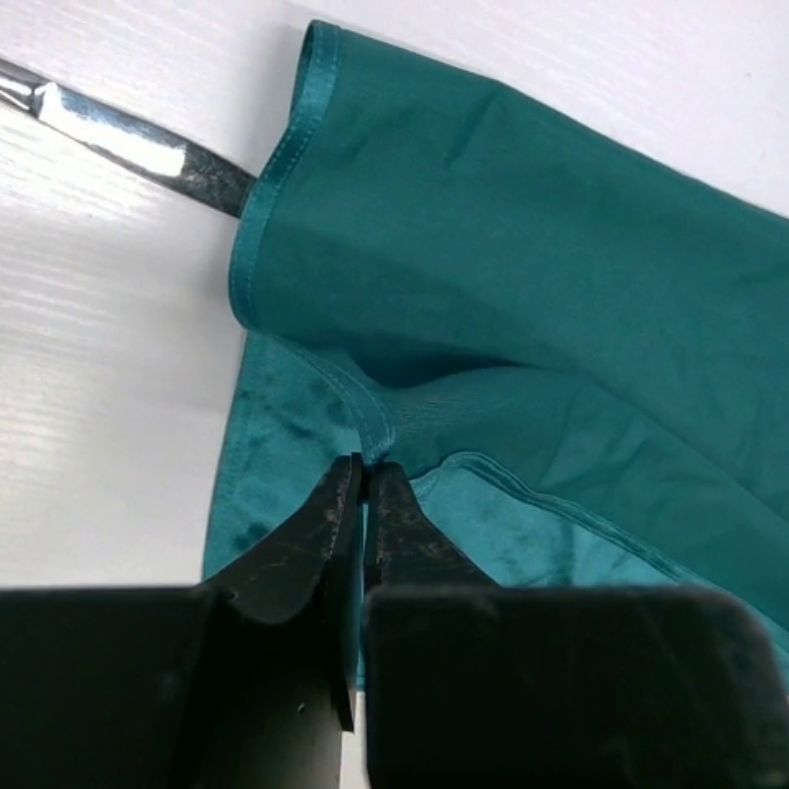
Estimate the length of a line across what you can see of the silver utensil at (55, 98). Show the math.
True span ≈ 1.2 cm
Edge pixels: (44, 122), (62, 85)
Span in the image = √((62 − 44)² + (122 − 85)²) = 41 px
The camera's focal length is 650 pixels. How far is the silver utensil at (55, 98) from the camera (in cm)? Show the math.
Distance from the camera = focal length × true span / span in the image = 650 × 1.2 / 41 = 19.0 cm
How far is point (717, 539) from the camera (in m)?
0.324
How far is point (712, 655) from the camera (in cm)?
3.1
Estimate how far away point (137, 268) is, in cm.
21.1
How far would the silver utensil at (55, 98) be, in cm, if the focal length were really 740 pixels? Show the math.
Distance from the camera = focal length × true span / span in the image = 740 × 1.2 / 41 = 21.7 cm
